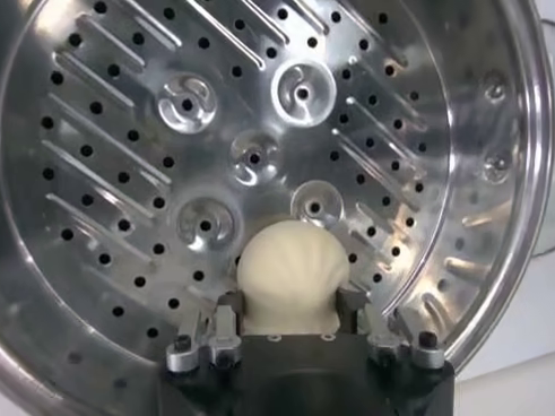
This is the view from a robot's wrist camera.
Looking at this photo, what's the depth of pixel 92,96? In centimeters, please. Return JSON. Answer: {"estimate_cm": 21.0}
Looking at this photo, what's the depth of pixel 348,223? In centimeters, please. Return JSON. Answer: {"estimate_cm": 24.9}
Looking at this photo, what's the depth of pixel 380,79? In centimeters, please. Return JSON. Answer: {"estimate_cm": 24.7}
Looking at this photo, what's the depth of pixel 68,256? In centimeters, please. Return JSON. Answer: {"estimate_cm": 21.6}
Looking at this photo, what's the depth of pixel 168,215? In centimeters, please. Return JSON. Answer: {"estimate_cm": 22.5}
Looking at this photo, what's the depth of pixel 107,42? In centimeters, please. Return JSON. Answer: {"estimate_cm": 20.9}
